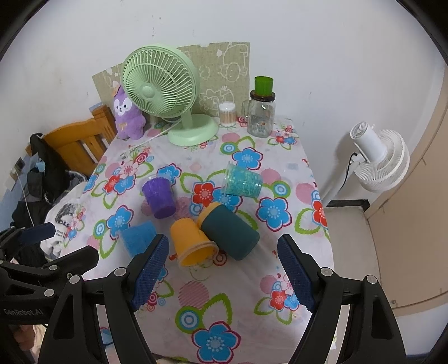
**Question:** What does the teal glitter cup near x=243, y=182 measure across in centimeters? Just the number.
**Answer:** 8.0

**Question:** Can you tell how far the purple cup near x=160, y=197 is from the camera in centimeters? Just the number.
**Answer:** 34.6

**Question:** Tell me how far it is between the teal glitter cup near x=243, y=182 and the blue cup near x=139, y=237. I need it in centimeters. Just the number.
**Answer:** 23.4

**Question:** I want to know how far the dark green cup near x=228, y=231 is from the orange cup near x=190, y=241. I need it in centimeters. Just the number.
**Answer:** 6.7

